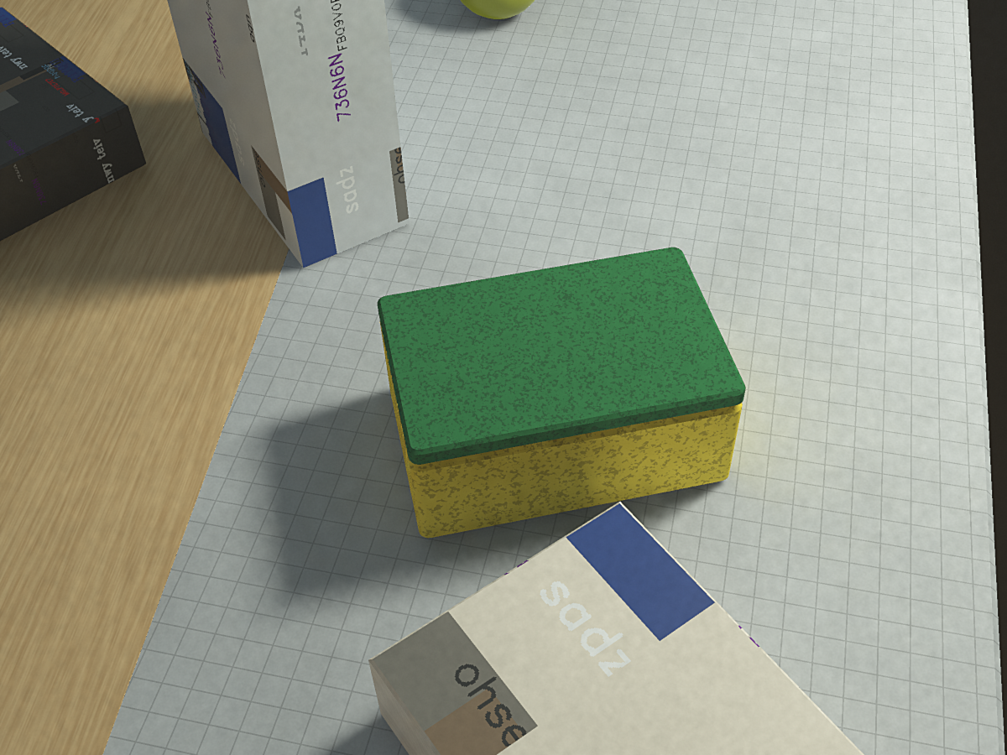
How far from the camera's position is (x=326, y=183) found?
0.386 m

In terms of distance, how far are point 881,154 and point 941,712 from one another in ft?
0.726

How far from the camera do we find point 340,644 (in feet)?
1.022

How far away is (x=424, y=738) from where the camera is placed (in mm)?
263

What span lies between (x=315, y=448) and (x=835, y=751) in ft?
0.563

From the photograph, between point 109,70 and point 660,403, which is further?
point 109,70

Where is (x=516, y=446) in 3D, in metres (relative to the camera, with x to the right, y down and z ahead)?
(0.003, 0.018, 0.310)

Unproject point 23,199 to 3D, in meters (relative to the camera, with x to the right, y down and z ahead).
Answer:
(-0.168, -0.062, 0.416)

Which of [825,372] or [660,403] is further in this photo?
[825,372]

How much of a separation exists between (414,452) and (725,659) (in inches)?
3.59

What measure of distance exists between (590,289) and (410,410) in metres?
0.066

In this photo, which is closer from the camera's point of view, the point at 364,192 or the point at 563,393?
the point at 563,393

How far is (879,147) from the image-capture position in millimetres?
442

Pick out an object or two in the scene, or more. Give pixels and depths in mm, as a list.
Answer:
- sponge [558,390]: 314 mm

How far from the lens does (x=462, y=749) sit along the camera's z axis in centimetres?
26.1

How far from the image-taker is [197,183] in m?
0.438

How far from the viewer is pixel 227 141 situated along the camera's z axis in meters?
0.424

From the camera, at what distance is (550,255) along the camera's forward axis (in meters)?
0.408
